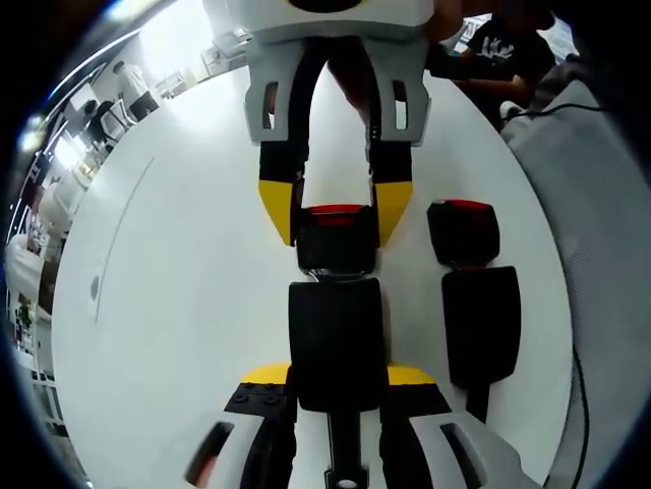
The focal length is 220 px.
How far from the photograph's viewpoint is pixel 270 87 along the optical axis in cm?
8.6

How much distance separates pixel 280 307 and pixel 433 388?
0.339 ft

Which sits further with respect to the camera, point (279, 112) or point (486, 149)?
point (486, 149)

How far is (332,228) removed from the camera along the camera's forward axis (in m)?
0.13

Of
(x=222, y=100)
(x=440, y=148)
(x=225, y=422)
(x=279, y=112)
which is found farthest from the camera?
(x=222, y=100)

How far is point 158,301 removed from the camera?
141 mm

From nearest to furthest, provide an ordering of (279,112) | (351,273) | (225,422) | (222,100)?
1. (225,422)
2. (279,112)
3. (351,273)
4. (222,100)

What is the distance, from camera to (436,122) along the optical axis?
0.668ft

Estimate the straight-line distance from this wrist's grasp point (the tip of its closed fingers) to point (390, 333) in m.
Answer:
0.03

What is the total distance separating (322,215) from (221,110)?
31.0cm

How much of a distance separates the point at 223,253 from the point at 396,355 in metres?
0.14

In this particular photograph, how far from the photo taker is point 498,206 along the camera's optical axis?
0.16 m

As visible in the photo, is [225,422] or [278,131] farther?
[278,131]

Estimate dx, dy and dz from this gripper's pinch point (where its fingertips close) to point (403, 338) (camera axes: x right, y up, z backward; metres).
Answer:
(0.038, 0.010, -0.009)

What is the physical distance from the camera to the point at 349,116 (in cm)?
20.9

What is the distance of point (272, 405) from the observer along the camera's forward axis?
6.3cm

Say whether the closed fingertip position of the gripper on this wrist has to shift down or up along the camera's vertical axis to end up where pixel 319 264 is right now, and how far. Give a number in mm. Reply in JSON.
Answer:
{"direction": "up", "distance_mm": 56}

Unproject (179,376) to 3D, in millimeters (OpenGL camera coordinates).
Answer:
(-124, -91, -118)

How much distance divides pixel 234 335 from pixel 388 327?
103 mm

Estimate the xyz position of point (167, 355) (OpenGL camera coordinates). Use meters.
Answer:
(-0.140, -0.078, -0.124)

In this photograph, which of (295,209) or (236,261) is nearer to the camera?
(295,209)

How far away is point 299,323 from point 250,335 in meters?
0.05

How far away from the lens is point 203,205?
0.17m

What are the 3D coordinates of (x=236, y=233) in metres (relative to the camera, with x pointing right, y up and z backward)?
(-0.081, 0.021, -0.159)

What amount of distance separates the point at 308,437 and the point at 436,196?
0.20 meters

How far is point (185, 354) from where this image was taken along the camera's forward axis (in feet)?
0.41

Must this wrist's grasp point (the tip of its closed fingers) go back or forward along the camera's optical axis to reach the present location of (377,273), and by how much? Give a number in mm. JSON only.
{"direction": "forward", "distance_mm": 25}
